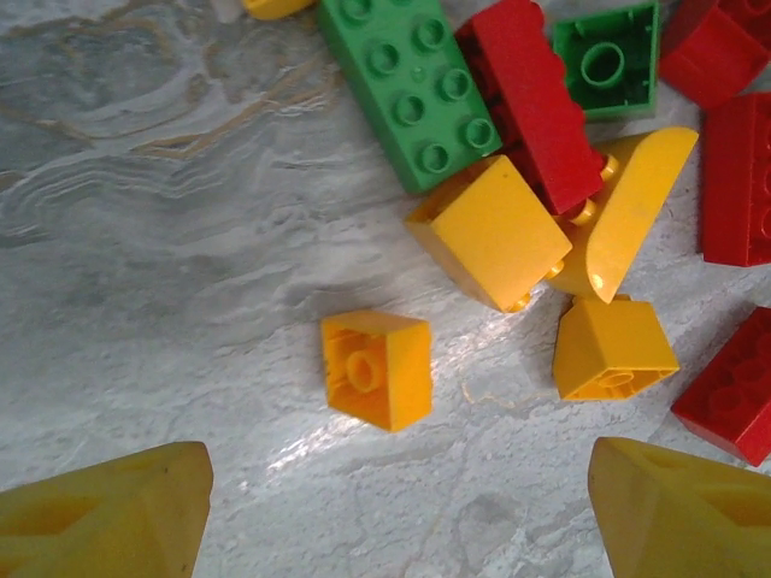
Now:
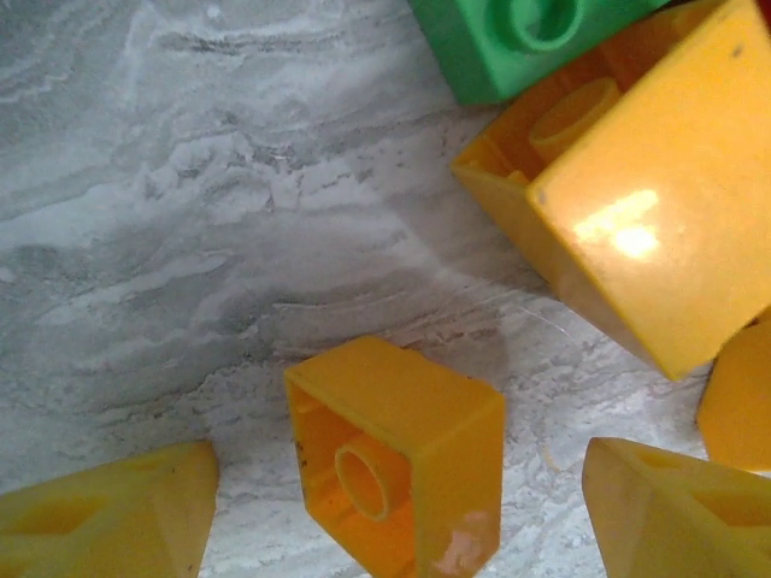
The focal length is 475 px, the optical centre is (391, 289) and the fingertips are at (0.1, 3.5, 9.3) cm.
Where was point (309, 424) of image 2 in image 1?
[333, 349]
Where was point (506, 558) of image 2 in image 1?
[444, 465]
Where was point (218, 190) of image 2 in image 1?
[291, 231]
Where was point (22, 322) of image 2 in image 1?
[187, 295]
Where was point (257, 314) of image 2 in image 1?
[305, 296]
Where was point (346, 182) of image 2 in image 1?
[352, 229]
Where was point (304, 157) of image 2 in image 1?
[333, 216]
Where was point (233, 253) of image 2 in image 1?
[295, 262]
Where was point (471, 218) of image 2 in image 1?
[414, 249]
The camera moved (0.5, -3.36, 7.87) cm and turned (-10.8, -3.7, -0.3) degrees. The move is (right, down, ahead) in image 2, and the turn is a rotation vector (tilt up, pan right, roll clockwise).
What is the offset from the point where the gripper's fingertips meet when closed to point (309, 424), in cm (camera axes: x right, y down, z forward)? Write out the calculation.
In image 1: (333, 349)
Lens distortion: small
With the camera's turn undone = (333, 349) rotated by (10.8, 3.7, 0.3) degrees = (364, 259)
Disparity in y = 259 - 424 = -165 px
Pixels from centre = 259 - 289 = -30 px
Depth = (focal length × move down - pixels from centre × move ahead) / disparity = (475 × (-3.36) - (-30) × 7.87) / (-165) = (-1596 - (-236.1)) / (-165) = -1359.9 / (-165) = 8.2 cm
Right of the camera = (x - centre x) × depth / focal length = (309 - 391) × 8.2 / 475 = -1.4 cm
Down from the camera = (y - centre y) × depth / focal length = (424 - 289) × 8.2 / 475 = 2.3 cm
Offset = (right, down, depth) - fingertips = (-1.4, 2.3, 8.2) - (0.1, 3.5, 9.3) = (-1.5, -1.2, -1.1) cm
Would closing now pinch that exact spot? maybe
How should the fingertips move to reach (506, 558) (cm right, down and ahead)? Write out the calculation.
In image 1: (444, 465)
Lens distortion: small
With the camera's turn undone = (444, 465) rotated by (10.8, 3.7, 0.3) degrees = (471, 370)
Disparity in y = 370 - 558 = -188 px
Pixels from centre = 370 - 289 = 81 px
Depth = (focal length × move down - pixels from centre × move ahead) / disparity = (475 × (-3.36) - 81 × 7.87) / (-188) = (-1596 - 637.47) / (-188) = -2233.47 / (-188) = 11.9 cm
Right of the camera = (x - centre x) × depth / focal length = (506 - 391) × 11.9 / 475 = 2.9 cm
Down from the camera = (y - centre y) × depth / focal length = (558 - 289) × 11.9 / 475 = 6.7 cm
Offset = (right, down, depth) - fingertips = (2.9, 6.7, 11.9) - (0.1, 3.5, 9.3) = (2.8, 3.2, 2.6) cm
Would closing now pinch that exact spot? no
